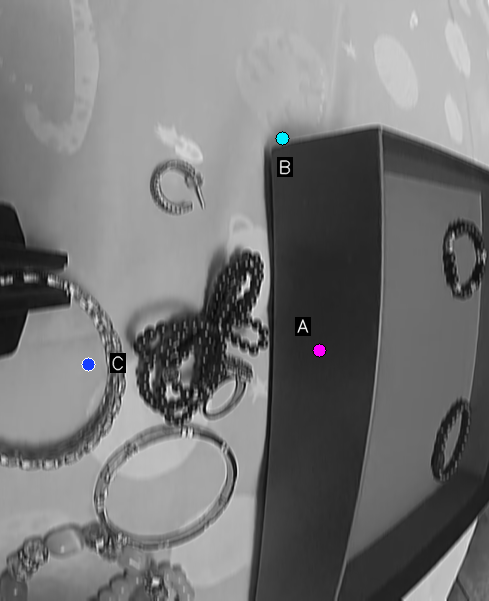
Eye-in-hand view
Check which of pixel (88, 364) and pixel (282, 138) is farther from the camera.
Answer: pixel (282, 138)
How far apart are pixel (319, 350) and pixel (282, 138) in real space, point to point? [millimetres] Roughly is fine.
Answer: 86 mm
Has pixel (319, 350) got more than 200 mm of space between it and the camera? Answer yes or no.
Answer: no
